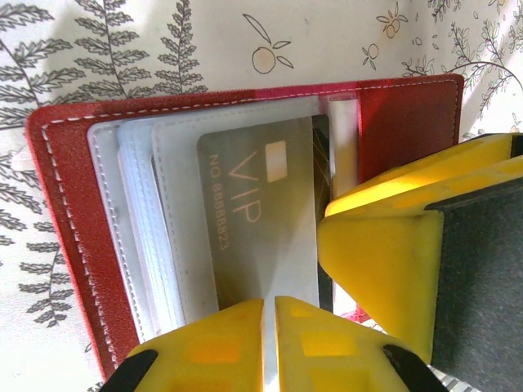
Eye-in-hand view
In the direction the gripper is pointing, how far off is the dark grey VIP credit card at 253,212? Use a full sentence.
The fingertips would come level with the dark grey VIP credit card at 253,212 after a forward move of 0.9 cm.
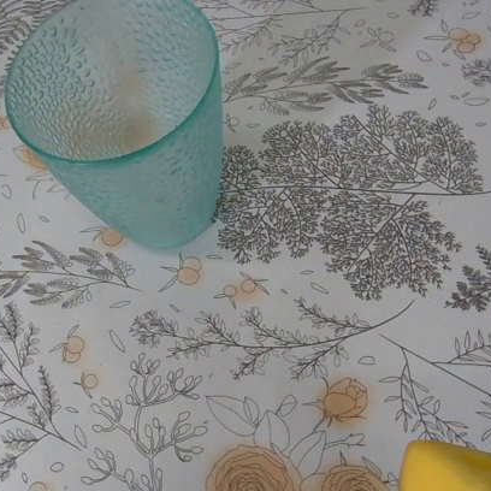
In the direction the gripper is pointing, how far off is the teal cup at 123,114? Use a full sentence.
The fingertips would come level with the teal cup at 123,114 after a forward move of 16.8 cm.
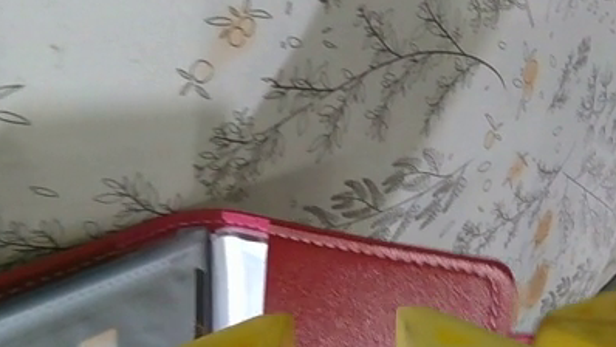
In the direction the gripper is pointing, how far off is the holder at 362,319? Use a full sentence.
The fingertips would come level with the holder at 362,319 after a forward move of 3.3 cm.
